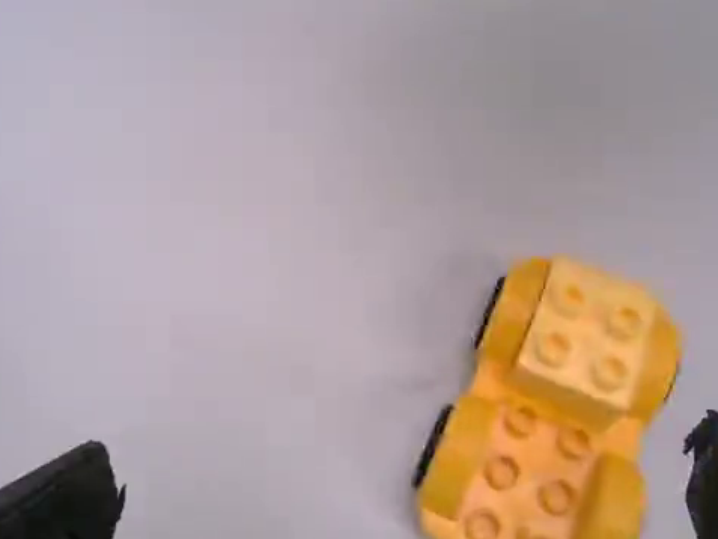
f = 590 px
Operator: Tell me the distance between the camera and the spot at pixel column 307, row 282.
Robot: It's about 8.6 inches away.
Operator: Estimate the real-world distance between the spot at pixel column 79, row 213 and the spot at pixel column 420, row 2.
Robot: Roughly 7.3 inches.
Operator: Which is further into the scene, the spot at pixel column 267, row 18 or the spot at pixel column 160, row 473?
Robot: The spot at pixel column 267, row 18.
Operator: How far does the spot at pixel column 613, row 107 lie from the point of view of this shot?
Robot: Roughly 9.8 inches from the viewpoint.
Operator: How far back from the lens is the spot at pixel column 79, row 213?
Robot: It's roughly 9.5 inches from the lens.
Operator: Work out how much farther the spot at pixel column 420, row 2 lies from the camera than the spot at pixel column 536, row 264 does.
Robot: The spot at pixel column 420, row 2 sits 4.3 inches further back.
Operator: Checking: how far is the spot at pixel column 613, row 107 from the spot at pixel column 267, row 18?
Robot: Best guess: 6.7 inches.
